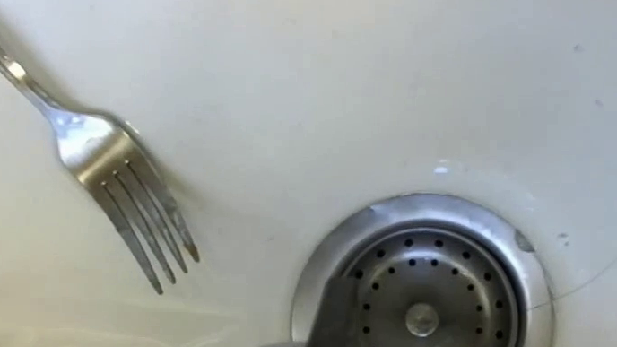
How far off is the sink drain @ column 421, row 211 from whoever took this picture, in millimetres? A rough figure will do. Say it as you would aloud.
Two hundred sixty-seven millimetres
Pixel column 135, row 284 is how far from the sink drain @ column 421, row 211, in millimetres? A rough figure will do. Say it as you would aloud.
One hundred twenty millimetres
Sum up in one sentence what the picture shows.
The picture shows a silver fork lying in a pale sink near a round metal drain strainer.
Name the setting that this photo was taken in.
It was taken inside an off-white sink.
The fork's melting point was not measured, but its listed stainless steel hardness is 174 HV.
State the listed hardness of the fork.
The fork's listed hardness is 174 HV.
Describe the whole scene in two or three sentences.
A metal fork lies at the left on a pale, off-white surface, with its tines pointing down and to the right. Toward the lower right is a round metal drain with a perforated strainer, and a dark object, probably part of the gripper, reaches in from the bottom edge.
Taking depth into account, what's the distance between the fork @ column 89, row 149 and the point @ column 447, row 291, in millimetres? A rough figure will do. Say it as you would aloud.
One hundred fifty millimetres
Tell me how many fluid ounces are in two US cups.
16 fluid ounces
